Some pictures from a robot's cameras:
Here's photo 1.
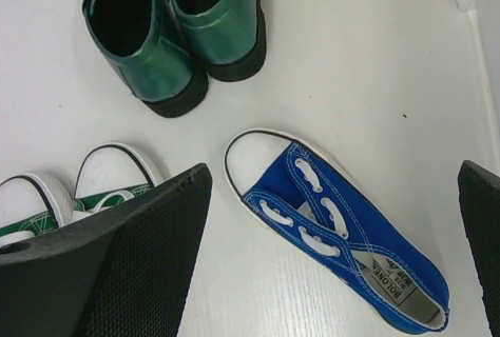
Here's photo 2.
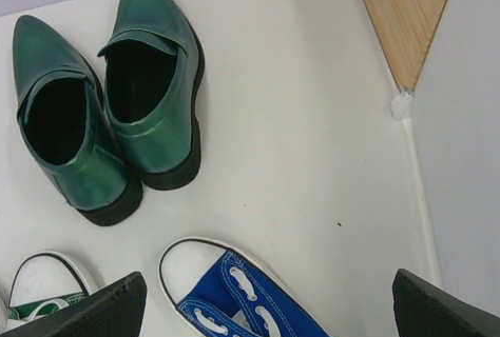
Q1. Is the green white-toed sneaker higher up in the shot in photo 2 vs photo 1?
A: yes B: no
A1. B

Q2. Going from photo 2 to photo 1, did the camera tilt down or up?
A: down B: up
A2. A

